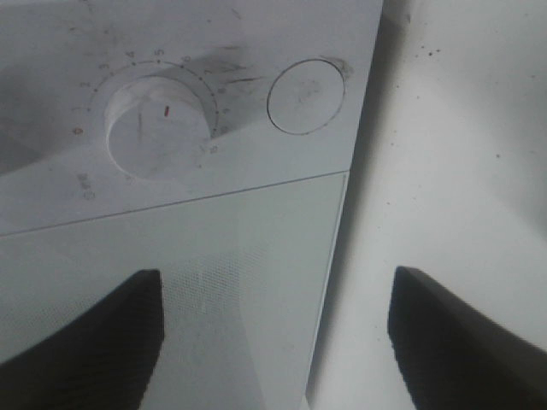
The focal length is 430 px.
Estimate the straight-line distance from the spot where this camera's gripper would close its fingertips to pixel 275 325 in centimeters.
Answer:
18.9

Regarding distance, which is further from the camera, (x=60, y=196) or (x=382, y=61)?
(x=382, y=61)

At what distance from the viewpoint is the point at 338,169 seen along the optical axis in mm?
215

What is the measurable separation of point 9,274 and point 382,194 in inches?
7.22

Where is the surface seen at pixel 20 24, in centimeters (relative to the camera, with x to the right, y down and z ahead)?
(-7.8, -5.0, 13.2)

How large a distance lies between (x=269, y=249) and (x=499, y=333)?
0.17 m

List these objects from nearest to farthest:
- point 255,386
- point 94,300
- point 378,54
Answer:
point 378,54, point 94,300, point 255,386

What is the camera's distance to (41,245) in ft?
0.63

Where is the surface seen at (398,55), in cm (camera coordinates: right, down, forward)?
(5.5, -5.8, 18.8)

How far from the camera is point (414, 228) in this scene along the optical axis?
200mm

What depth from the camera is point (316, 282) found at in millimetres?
278

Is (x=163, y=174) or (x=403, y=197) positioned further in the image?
(x=403, y=197)

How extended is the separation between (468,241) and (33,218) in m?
0.18

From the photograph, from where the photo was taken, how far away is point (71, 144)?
163mm

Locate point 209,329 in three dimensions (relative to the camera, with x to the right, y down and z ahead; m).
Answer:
(-0.041, 0.091, 0.278)

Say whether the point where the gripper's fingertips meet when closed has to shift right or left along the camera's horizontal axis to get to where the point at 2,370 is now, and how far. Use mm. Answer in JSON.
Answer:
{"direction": "left", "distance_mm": 44}

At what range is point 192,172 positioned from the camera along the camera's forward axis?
189 millimetres

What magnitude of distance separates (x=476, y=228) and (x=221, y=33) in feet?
0.38

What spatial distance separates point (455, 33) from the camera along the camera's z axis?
0.15 metres

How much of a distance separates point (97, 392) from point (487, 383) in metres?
0.07

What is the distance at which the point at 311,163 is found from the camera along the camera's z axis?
207 millimetres

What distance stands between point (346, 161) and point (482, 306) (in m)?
0.09

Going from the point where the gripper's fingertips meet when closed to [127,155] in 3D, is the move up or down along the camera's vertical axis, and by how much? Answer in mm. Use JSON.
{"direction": "up", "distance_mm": 43}

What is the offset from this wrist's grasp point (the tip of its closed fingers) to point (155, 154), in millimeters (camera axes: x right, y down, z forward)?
(-43, -44, 37)

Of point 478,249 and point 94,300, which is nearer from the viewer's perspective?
point 478,249

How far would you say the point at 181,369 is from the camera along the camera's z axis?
0.30 meters

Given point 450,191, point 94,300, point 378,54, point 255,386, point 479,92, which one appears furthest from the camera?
point 255,386
